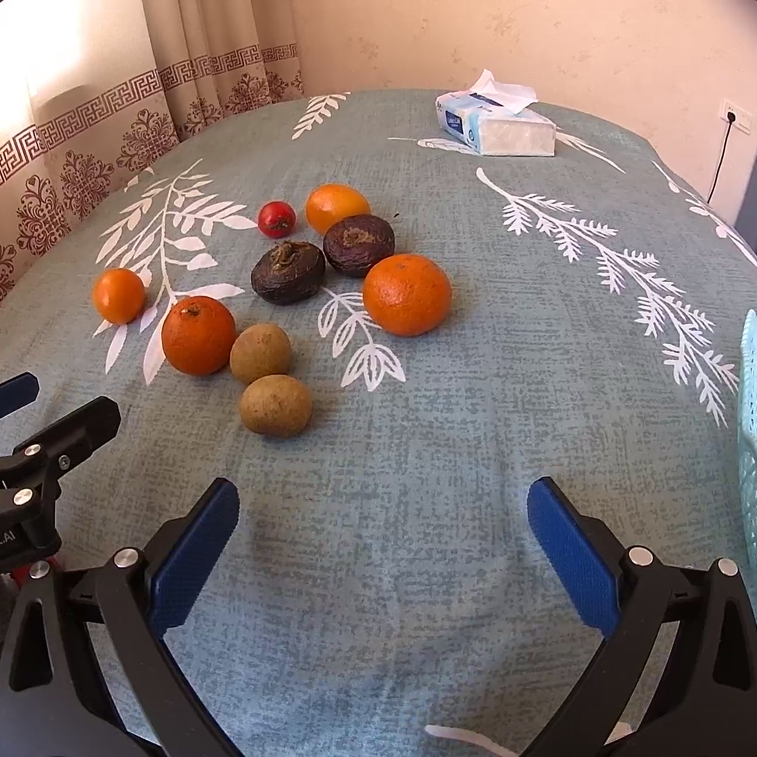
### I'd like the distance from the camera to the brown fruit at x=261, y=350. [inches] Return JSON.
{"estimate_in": 5.6}

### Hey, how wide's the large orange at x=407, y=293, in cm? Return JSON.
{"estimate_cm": 3.8}

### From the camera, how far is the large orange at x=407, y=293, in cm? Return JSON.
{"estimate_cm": 14.6}

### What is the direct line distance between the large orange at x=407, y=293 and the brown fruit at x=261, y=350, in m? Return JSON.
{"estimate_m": 0.065}

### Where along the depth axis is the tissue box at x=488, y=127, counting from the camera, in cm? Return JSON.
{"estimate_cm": 26.8}

